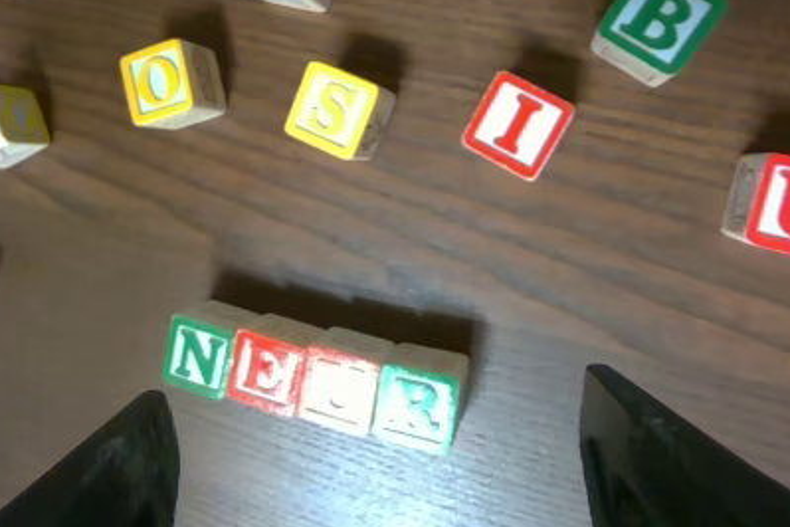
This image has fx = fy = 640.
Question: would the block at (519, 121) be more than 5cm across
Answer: no

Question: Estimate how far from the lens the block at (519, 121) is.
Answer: 22.4cm

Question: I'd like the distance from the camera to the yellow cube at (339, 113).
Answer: 24.3cm

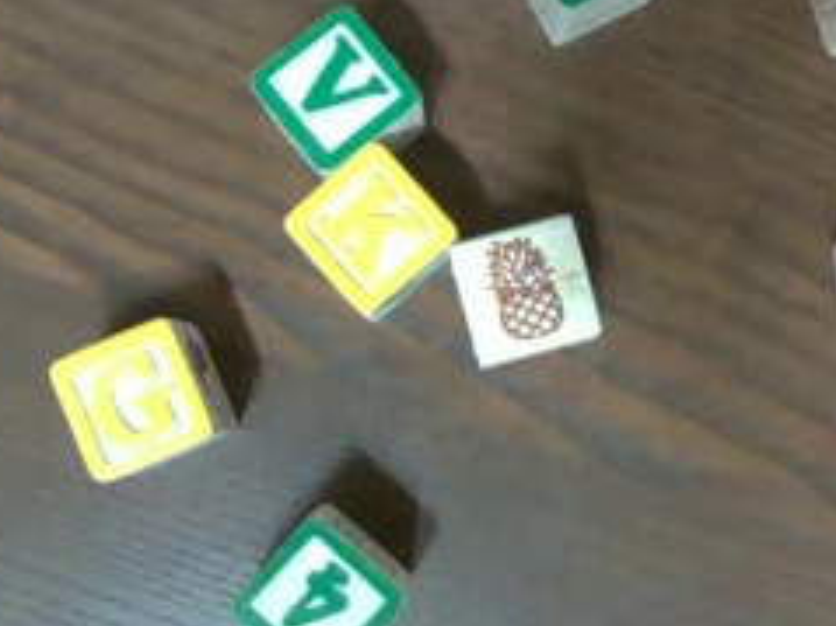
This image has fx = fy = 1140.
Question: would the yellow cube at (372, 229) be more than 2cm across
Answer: yes

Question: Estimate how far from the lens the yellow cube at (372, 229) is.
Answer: 26.7cm

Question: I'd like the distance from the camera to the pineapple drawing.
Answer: 26.7cm

